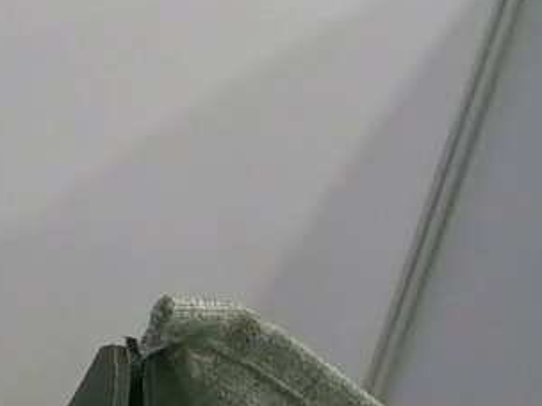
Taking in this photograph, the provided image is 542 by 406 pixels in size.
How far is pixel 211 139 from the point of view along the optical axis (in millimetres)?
889

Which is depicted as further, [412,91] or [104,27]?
[412,91]

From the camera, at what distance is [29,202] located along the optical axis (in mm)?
779

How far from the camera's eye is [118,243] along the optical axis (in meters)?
0.862

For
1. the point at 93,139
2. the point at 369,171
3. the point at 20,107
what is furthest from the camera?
the point at 369,171

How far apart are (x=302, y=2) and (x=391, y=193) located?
0.323m

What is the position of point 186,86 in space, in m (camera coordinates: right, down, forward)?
(-0.095, -0.127, 0.845)

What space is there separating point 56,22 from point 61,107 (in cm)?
8.5

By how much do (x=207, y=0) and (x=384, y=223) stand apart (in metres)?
0.441

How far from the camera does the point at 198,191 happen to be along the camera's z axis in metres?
0.904

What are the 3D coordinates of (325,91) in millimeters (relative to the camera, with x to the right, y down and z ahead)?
(61, -134, 967)

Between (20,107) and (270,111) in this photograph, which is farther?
(270,111)

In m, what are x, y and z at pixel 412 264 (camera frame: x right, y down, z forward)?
(0.201, 0.092, 1.165)

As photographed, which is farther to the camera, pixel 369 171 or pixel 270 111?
pixel 369 171

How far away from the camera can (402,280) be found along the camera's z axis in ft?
3.857

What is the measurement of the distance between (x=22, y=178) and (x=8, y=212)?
0.039 meters

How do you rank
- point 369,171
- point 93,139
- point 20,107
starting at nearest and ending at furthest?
point 20,107 → point 93,139 → point 369,171

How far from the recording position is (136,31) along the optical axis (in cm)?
78.6

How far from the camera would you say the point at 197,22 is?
825 mm

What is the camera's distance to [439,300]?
1144 millimetres

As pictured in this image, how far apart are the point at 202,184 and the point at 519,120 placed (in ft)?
1.455

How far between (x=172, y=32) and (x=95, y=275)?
0.282m

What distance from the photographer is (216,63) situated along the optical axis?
857 mm
